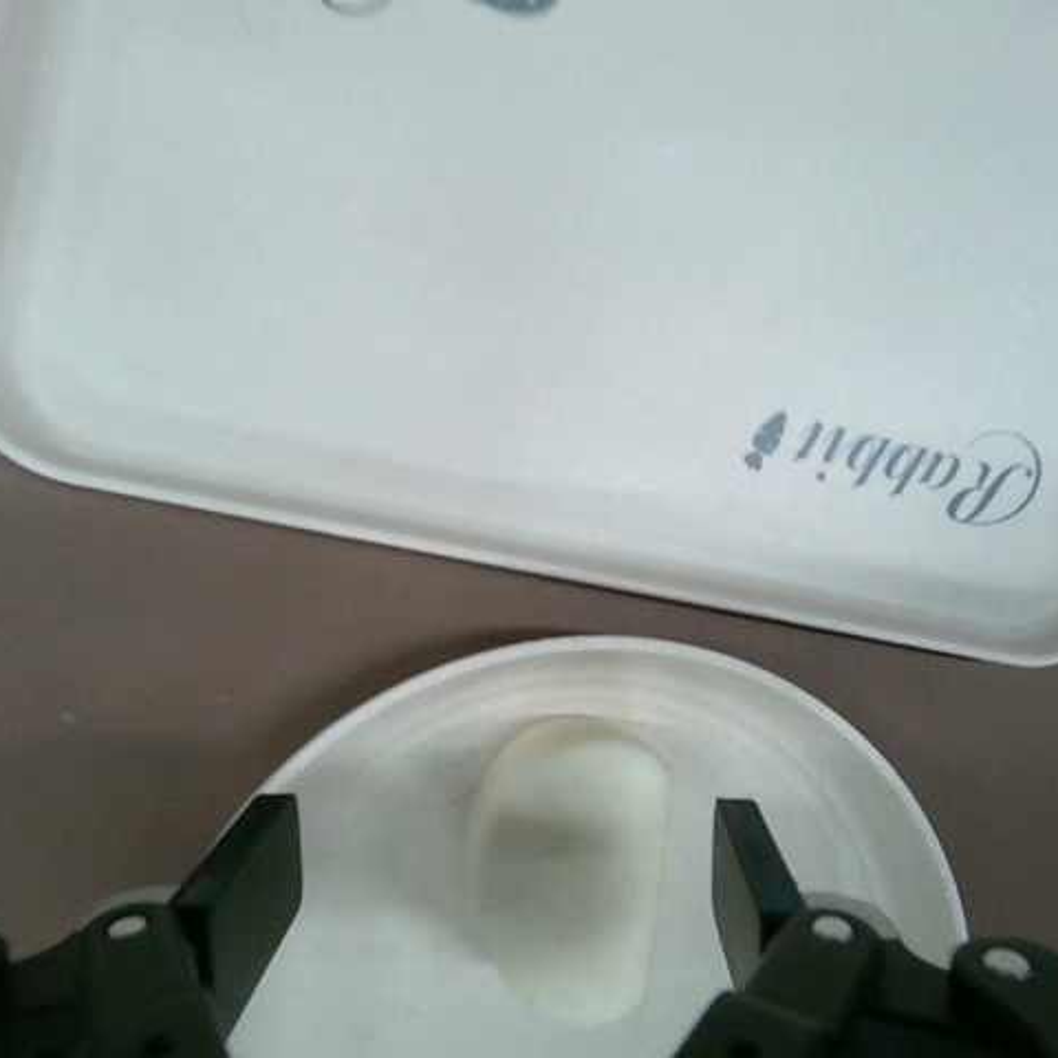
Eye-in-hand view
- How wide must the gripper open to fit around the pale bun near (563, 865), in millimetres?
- Approximately 41 millimetres
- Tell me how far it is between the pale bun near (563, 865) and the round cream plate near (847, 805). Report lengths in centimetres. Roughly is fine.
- Approximately 8 centimetres
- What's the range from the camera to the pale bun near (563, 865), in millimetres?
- Approximately 183 millimetres
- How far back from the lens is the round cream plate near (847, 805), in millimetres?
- Approximately 216 millimetres
